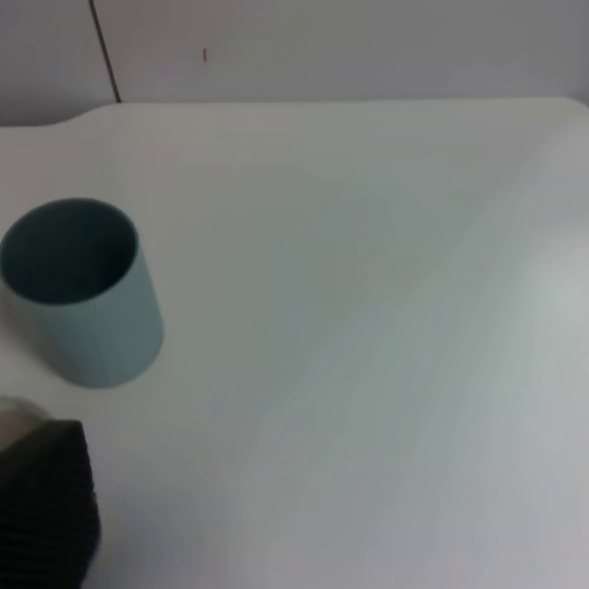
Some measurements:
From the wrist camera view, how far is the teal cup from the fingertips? 35.6 cm
